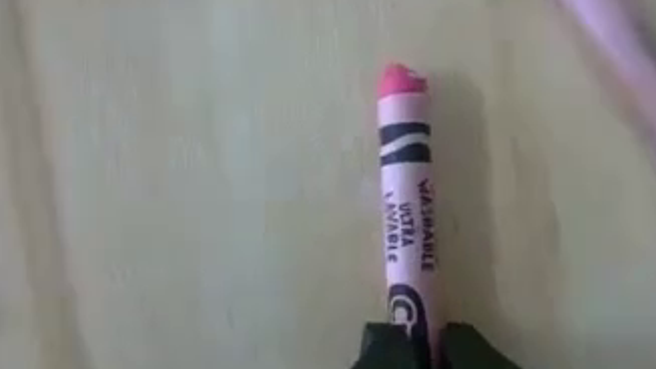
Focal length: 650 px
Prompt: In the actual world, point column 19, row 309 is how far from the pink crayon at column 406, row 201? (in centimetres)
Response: 6.6 cm

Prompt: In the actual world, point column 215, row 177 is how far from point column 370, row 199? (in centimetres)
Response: 2.5 cm

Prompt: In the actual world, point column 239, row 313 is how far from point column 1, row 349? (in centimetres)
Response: 4.0 cm

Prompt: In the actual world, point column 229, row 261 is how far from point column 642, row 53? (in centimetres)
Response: 7.5 cm

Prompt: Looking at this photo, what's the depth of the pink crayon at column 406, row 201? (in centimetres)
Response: 9.7 cm

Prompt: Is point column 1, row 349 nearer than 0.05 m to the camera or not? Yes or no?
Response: No

